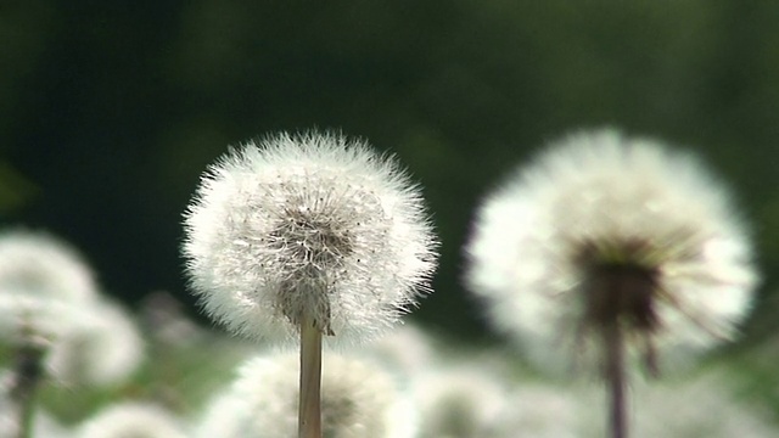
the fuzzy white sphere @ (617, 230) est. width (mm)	44
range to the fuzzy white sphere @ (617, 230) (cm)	23.9
